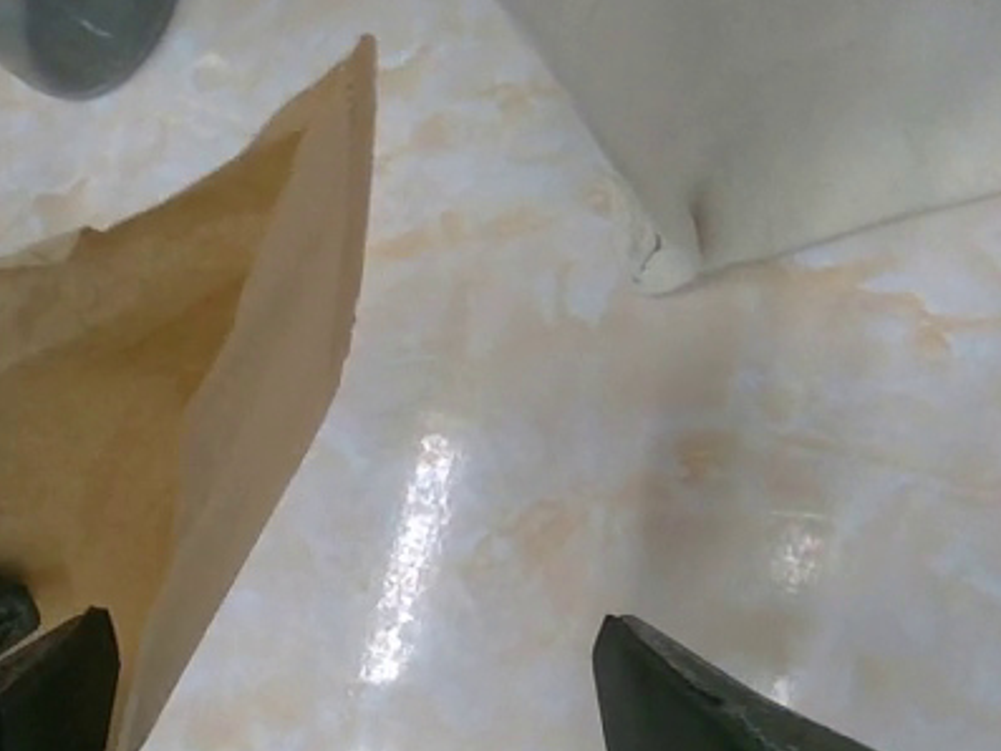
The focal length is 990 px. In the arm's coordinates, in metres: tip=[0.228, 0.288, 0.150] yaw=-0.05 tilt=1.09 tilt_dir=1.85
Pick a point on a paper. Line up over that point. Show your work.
Paper: pixel (109, 454)
Going straight down, the gripper lands at: (624, 634)
Error right in the image ≈ -0.024 m
Error up in the image ≈ 0.025 m
Image right, in the arm's axes = (cos(yaw), sin(yaw)) = (cos(-0.05), sin(-0.05)) = (0.999, -0.050)
Image up, in the arm's axes = (-sin(yaw), cos(yaw)) = (0.050, 0.999)
Move = error right × image right + error up × image up = -0.024 × (0.999, -0.050) + 0.025 × (0.050, 0.999) = (-0.023, 0.026) m
New position = tip + move = (0.228, 0.288) + (-0.023, 0.026) = (0.205, 0.314) m
Length of the move = √((-0.023)² + 0.026²) = 0.035 m
Lined up already (within 0.02 m)? 0.035 ≥ 0.02, so no
